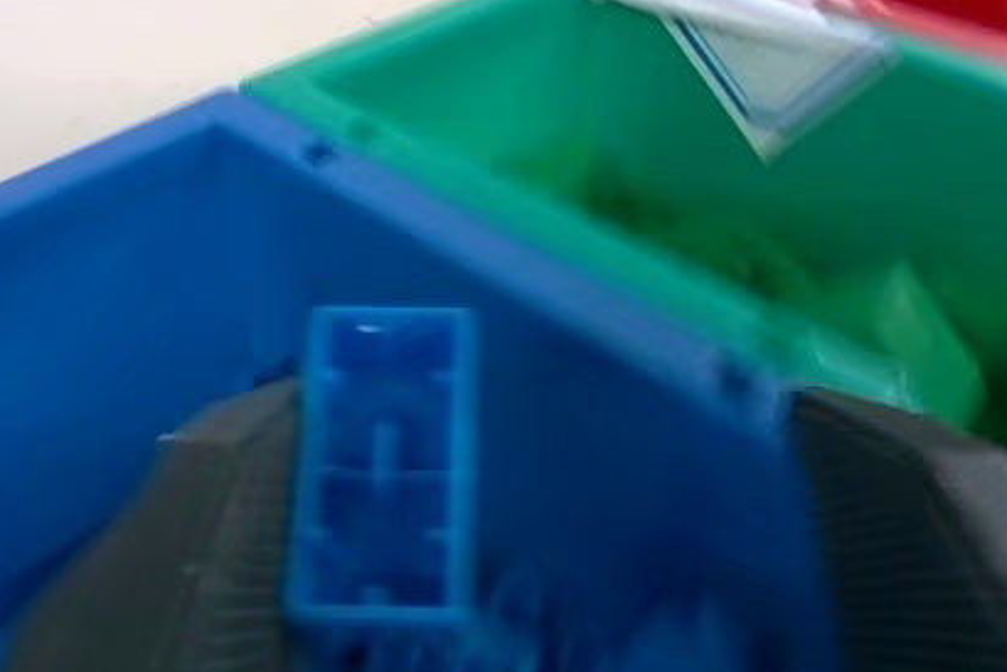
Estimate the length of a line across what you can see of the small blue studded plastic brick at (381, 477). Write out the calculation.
Real size ~ 4.0 cm
Endpoints: (379, 627), (385, 310)
Apparent size = sqrt((385 - 379)**2 + (627 - 310)**2) = 317 px
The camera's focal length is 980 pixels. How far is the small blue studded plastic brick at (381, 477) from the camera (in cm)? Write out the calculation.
Distance = focal length * real size / apparent size = 980 * 4.0 / 317 = 12.4 cm
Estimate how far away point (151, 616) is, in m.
0.063
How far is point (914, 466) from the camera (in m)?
0.074
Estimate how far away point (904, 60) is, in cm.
22.0
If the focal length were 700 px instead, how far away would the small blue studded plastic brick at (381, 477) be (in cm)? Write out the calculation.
Distance = focal length * real size / apparent size = 700 * 4.0 / 317 = 8.8 cm
